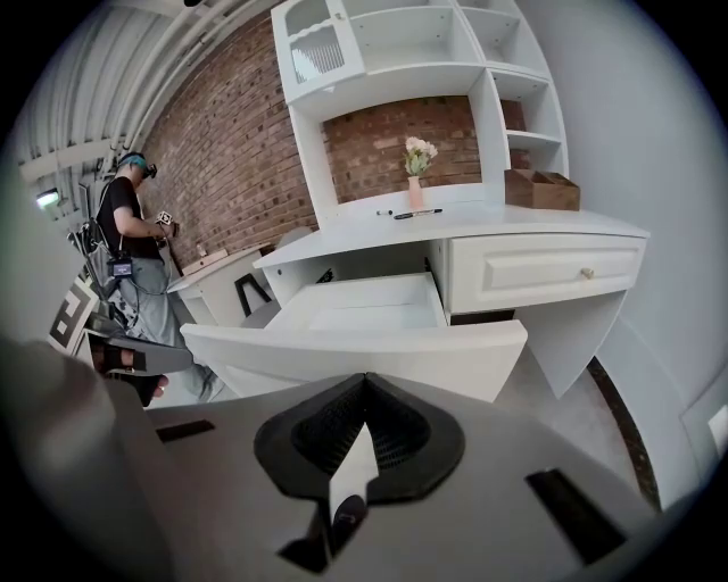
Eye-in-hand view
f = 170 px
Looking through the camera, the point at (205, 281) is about 0.633 metres away.
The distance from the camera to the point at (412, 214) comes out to 0.415 metres.
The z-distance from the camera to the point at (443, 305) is 0.330 metres.
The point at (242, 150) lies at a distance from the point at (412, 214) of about 1.185 metres.
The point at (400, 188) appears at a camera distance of 0.779 metres.
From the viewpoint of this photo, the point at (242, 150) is 0.773 metres away.
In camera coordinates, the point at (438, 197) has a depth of 0.692 metres.
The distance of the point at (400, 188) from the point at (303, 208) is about 0.561 metres.
